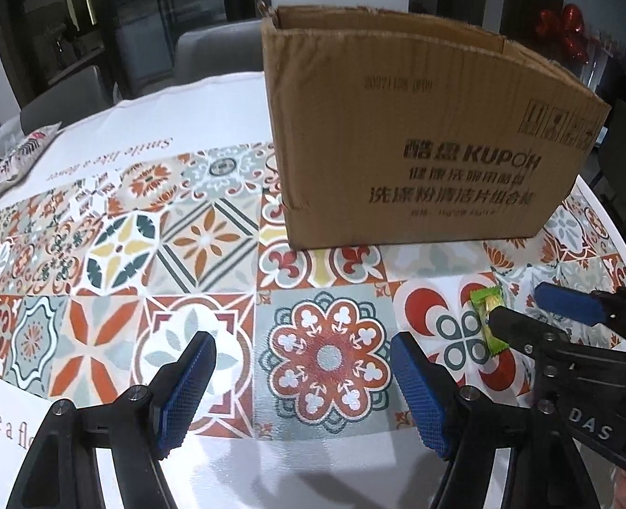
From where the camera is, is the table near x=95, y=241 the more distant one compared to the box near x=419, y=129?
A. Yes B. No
A
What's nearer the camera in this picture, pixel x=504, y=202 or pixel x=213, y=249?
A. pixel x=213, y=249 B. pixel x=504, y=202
B
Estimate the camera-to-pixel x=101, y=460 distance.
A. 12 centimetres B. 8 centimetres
A
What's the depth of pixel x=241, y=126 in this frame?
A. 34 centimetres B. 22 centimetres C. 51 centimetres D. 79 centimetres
A
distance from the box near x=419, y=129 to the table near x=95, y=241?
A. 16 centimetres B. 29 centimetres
B
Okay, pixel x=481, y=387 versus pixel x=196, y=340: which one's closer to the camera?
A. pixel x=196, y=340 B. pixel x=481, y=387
A
